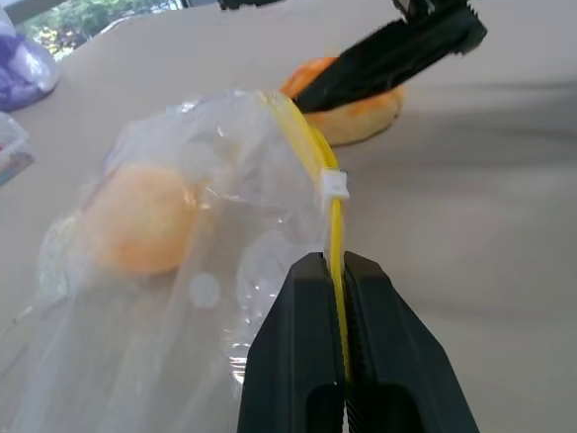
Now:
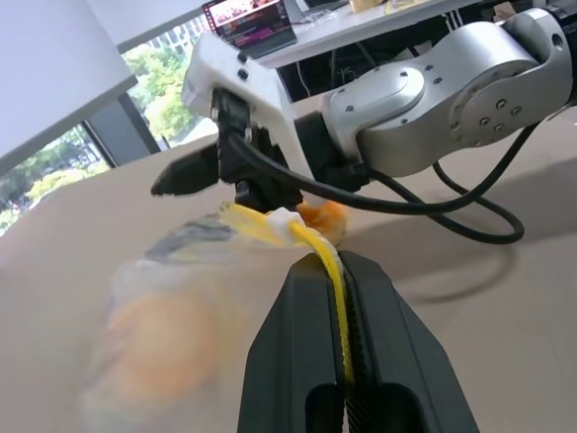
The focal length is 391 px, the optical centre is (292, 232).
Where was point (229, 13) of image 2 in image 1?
out of view
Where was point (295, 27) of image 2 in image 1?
out of view
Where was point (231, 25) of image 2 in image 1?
out of view
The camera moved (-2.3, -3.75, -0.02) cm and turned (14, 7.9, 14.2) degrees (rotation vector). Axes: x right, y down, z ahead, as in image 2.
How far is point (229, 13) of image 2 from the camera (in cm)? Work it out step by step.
Match in image 1: out of view, so can't triangulate
Depth by eye ≈ 101.0 cm
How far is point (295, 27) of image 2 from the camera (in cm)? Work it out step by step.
Match in image 1: out of view, so can't triangulate
Depth by eye ≈ 124.4 cm
